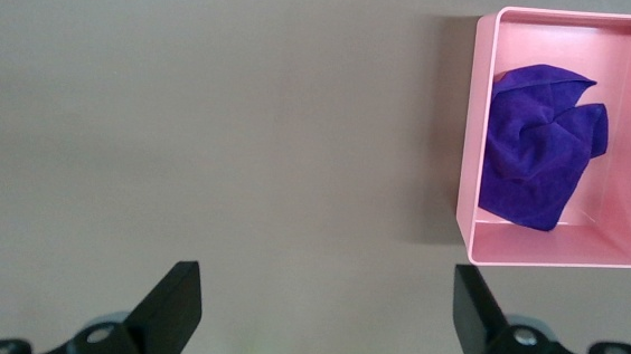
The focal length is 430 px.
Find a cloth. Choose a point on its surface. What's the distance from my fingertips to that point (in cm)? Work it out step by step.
Where the fingertips would meet: at (332, 274), depth ≈ 16.4 cm
Cloth: at (543, 140), depth ≈ 58.9 cm
Forward = object depth - fingertip depth = 58.9 - 16.4 = 42.5 cm
Right of the fingertips ≈ 26.0 cm
Down from the fingertips ≈ -2.8 cm
Total distance = sqrt(forward^2 + right^2 + down^2) = sqrt(42.5^2 + 26.0^2 + (-2.8)^2) = 49.9 cm
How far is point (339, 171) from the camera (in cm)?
61.9
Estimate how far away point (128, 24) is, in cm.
56.4
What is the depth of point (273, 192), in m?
0.623
